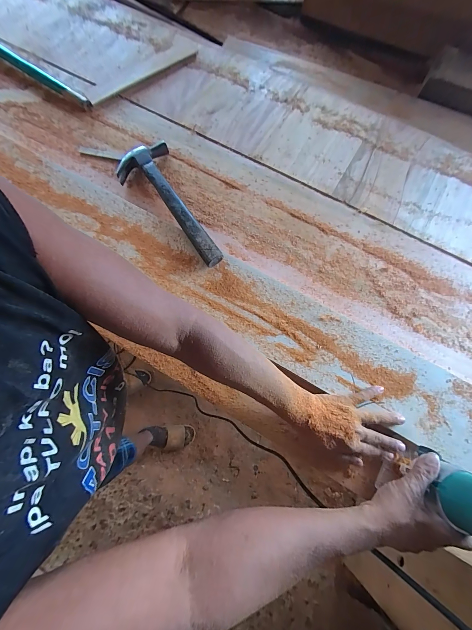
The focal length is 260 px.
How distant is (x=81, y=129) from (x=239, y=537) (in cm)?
81.9

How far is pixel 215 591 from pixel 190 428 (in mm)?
1047

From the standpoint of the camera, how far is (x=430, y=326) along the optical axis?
1.659 feet

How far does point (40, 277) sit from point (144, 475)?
1.20 metres

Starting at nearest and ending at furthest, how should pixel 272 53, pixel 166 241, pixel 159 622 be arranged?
pixel 159 622, pixel 166 241, pixel 272 53

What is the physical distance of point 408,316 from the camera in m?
0.51

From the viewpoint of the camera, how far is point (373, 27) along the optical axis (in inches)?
32.02

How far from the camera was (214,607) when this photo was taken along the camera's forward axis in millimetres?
232

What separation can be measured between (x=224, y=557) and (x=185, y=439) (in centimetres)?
102.2

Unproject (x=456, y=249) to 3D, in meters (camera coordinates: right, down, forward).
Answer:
(0.464, -0.138, 0.558)

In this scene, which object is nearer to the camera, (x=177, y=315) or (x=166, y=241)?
(x=177, y=315)

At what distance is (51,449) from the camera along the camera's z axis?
9.61 inches

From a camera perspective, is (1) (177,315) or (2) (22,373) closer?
(2) (22,373)

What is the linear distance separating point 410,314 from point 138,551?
54.7cm

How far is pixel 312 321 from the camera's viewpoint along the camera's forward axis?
0.48 meters

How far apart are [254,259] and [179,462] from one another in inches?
41.99

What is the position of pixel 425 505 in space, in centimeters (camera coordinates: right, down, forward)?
(24.1, 24.2, 33.7)

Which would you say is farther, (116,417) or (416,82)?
(416,82)

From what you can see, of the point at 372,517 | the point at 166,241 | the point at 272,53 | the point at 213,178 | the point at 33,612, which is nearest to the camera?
the point at 33,612

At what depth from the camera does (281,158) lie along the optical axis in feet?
2.01

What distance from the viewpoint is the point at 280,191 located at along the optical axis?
58.5 centimetres

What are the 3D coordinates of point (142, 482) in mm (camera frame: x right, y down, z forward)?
(-400, 713, 1130)

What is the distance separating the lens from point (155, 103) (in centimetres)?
64.3
